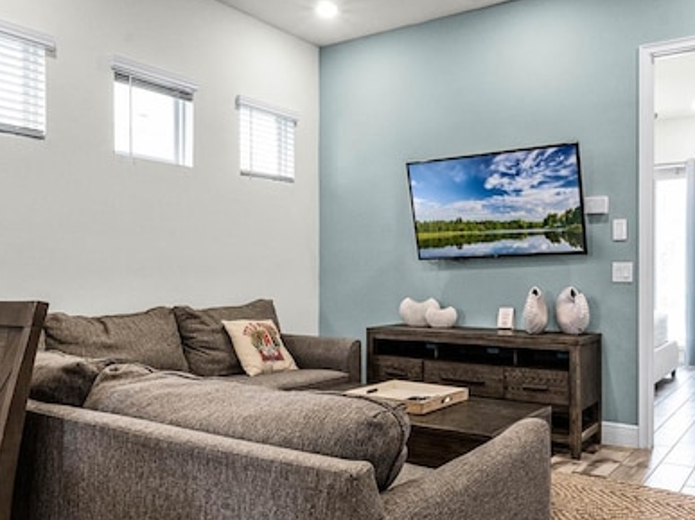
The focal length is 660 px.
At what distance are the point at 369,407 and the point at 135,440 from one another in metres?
0.48

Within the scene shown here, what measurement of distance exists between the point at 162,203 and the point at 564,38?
2.73m

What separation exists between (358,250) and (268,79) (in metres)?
1.42

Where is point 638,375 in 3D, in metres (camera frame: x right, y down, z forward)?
(1.74, 0.69, 3.83)

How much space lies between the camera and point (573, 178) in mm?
4056

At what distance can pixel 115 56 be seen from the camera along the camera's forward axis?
3.90 metres

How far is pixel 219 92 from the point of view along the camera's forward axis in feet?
14.9

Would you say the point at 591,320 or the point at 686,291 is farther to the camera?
the point at 686,291

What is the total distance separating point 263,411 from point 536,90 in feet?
11.7

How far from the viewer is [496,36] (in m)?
4.45

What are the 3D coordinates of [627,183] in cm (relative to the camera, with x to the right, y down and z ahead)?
(169, -46, 390)

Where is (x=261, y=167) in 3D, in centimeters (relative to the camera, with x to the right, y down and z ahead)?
(-62, -67, 489)

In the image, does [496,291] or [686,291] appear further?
[686,291]

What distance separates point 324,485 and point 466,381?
3132mm

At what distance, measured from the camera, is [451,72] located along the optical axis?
4664mm

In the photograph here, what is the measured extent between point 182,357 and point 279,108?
6.82ft

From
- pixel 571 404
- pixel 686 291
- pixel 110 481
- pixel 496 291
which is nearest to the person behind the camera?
pixel 110 481

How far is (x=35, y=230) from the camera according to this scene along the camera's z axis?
3.51 meters

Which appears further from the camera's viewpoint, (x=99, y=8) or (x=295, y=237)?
(x=295, y=237)

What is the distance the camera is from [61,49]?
3647mm

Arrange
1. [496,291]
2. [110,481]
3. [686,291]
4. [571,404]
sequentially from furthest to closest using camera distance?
[686,291]
[496,291]
[571,404]
[110,481]

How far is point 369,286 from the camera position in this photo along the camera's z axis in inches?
200

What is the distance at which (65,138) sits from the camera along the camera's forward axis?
3.66 meters
